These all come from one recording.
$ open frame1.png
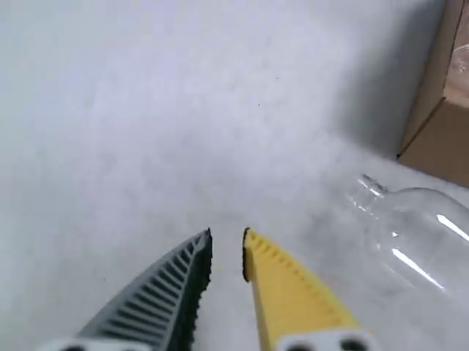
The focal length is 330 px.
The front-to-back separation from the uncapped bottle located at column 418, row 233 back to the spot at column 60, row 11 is 8.3 centimetres.
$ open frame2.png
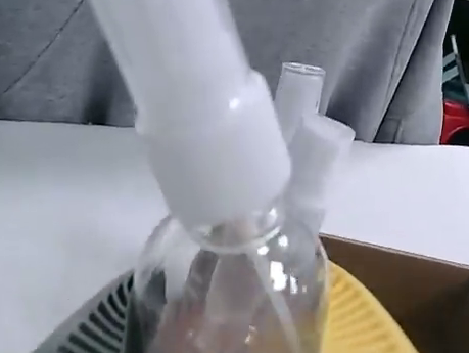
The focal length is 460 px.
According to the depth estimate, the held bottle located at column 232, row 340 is 9.4 centimetres from the camera.
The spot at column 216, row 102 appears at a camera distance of 7.8 centimetres.
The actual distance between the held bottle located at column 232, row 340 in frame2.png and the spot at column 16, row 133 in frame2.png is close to 33.2 centimetres.
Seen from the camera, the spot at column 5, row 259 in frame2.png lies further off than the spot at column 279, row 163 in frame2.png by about 17.2 centimetres.
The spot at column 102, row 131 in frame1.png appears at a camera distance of 20.2 centimetres.
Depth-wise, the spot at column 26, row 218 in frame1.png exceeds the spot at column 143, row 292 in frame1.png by 8.7 centimetres.
